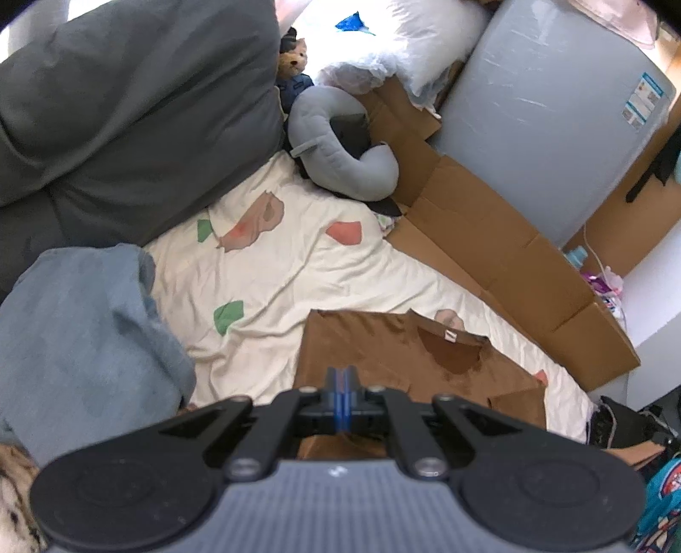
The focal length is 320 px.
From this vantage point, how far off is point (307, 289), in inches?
Roughly 20.5 in.
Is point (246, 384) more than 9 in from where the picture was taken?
Yes.
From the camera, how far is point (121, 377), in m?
Roughly 0.234 m.
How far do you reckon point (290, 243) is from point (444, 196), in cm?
Roughly 40.7 cm.
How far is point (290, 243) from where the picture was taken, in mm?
Roughly 541 mm.
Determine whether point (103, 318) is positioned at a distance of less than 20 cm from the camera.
No.
